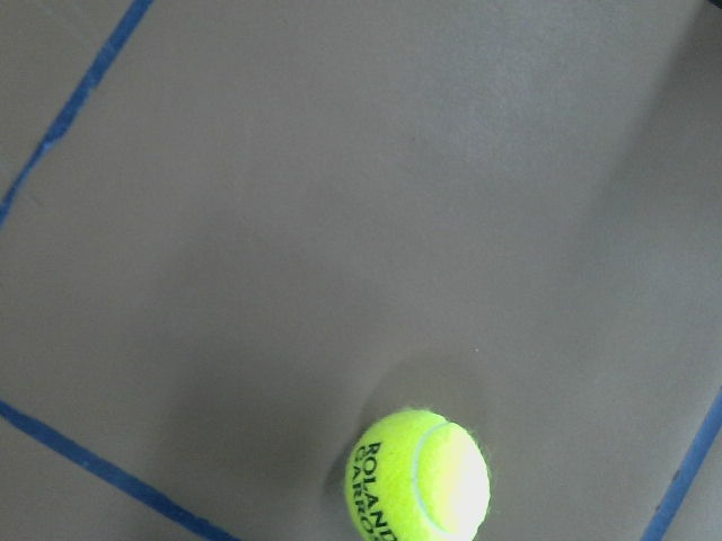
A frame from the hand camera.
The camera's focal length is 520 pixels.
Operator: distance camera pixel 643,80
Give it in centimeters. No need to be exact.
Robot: 30 centimeters, roughly.
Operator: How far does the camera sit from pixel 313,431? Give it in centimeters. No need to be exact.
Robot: Close to 29 centimeters.
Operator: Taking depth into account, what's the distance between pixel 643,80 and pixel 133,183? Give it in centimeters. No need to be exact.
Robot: Roughly 30 centimeters in a straight line.
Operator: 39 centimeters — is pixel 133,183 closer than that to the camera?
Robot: yes
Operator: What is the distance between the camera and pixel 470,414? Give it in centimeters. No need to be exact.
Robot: I'd say 29 centimeters.
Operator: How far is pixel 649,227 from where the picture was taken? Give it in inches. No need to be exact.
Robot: Looks like 12 inches.
